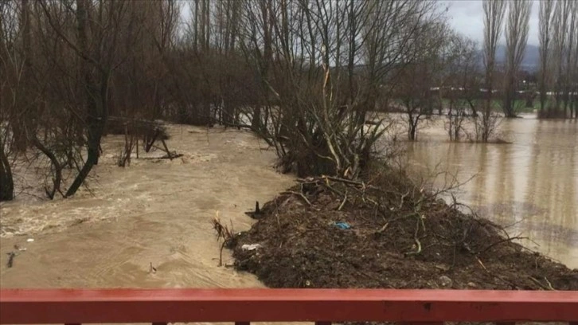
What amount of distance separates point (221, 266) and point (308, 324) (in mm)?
2700

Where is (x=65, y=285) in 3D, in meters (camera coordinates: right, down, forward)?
(-2.42, 1.33, 5.89)

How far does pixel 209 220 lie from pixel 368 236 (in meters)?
2.87

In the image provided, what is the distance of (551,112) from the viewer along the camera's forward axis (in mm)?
51719

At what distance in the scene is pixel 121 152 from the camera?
1488 cm

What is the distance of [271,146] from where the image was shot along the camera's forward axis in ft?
55.5

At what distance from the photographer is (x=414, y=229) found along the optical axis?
741cm

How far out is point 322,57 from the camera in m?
14.7

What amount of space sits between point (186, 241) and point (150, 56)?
1594cm

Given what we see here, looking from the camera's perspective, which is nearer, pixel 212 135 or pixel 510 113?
pixel 212 135

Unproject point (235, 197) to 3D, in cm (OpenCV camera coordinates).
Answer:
(-108, 70, 1092)

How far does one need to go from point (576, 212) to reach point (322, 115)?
5.70 m

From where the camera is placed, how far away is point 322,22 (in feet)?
48.0

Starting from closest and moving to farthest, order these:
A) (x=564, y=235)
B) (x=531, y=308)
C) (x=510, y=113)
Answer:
(x=531, y=308) < (x=564, y=235) < (x=510, y=113)

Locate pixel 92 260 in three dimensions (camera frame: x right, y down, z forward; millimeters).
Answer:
(-2417, 1201, 6691)

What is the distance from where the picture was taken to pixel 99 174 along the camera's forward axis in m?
12.5

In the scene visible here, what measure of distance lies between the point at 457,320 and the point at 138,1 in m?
15.5

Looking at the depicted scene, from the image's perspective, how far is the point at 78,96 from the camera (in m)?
10.8

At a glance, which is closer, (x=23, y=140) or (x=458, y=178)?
(x=23, y=140)

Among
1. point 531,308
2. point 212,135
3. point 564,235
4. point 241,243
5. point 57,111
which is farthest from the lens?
point 212,135

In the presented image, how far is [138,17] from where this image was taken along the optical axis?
13.1 metres

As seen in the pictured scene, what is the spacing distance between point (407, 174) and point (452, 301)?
9.94 meters

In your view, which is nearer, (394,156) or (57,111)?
(57,111)
